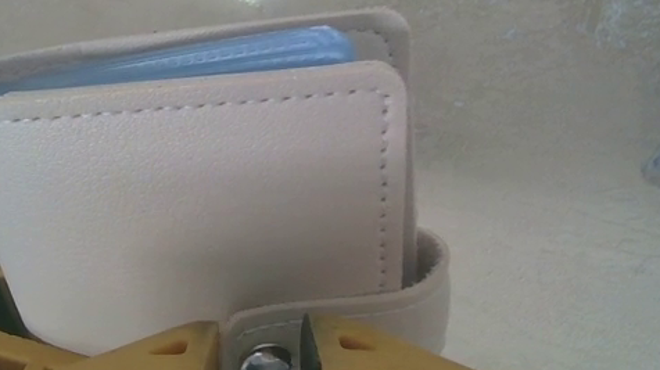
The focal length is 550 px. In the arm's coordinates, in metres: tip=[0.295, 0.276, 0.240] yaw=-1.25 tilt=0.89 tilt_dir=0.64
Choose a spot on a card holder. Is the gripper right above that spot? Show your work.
Card holder: at (146, 208)
Spot straight below the gripper: (265, 343)
Gap right in the image ≈ -0.010 m
Gap up in the image ≈ 0.019 m
Image right, in the arm's axes = (cos(yaw), sin(yaw)) = (cos(-1.25), sin(-1.25)) = (0.315, -0.949)
Image up, in the arm's axes = (-sin(yaw), cos(yaw)) = (0.949, 0.315)
Move = gap right * image right + gap up * image up = -0.010 * (0.315, -0.949) + 0.019 * (0.949, 0.315) = (0.015, 0.015) m
Goal = tip + move = (0.295, 0.276) + (0.015, 0.015) = (0.310, 0.291) m
Length of the move = sqrt(0.015^2 + 0.015^2) = 0.021 m
Lined up (within 0.02 m)? 0.021 >= 0.02, so no
